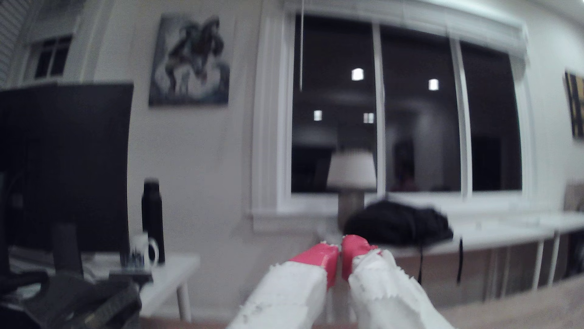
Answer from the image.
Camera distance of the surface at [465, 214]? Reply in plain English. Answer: From where the picture was taken, the surface at [465, 214] is about 1.55 metres away.
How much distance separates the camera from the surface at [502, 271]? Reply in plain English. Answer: The range from the camera to the surface at [502, 271] is 1.49 metres.
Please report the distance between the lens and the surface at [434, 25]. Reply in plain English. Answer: The surface at [434, 25] has a depth from the camera of 1.58 metres.
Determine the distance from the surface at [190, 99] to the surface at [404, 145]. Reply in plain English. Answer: A string stretched from the surface at [190, 99] to the surface at [404, 145] would measure 0.91 metres.
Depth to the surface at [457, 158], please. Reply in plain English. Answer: The camera is separated from the surface at [457, 158] by 1.61 metres.
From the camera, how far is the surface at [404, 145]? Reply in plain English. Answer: In camera coordinates, the surface at [404, 145] has a depth of 1.57 metres.
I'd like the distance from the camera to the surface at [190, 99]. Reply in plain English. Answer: The distance between the lens and the surface at [190, 99] is 1.40 metres.
